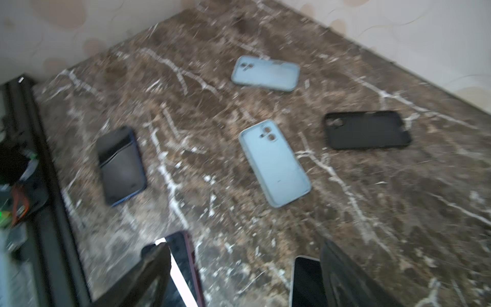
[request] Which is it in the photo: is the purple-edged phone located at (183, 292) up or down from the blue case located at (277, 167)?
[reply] down
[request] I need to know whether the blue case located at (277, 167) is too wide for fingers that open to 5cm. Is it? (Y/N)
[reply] Y
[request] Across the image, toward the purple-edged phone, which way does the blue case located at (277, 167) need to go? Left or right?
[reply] left
